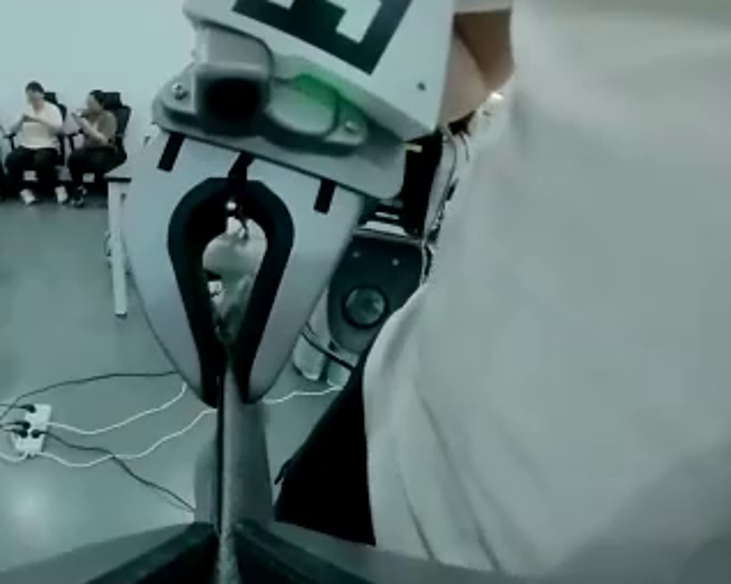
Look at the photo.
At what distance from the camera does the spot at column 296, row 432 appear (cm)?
The distance between the lens and the spot at column 296, row 432 is 141.1 centimeters.
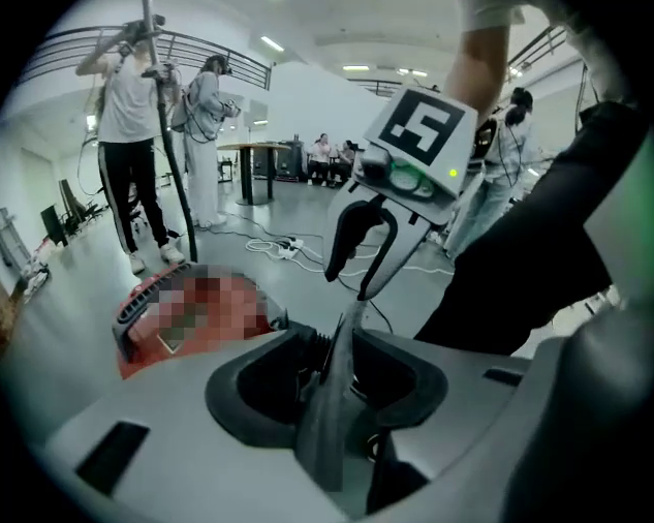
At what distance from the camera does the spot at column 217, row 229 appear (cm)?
The distance between the lens and the spot at column 217, row 229 is 128.1 centimeters.
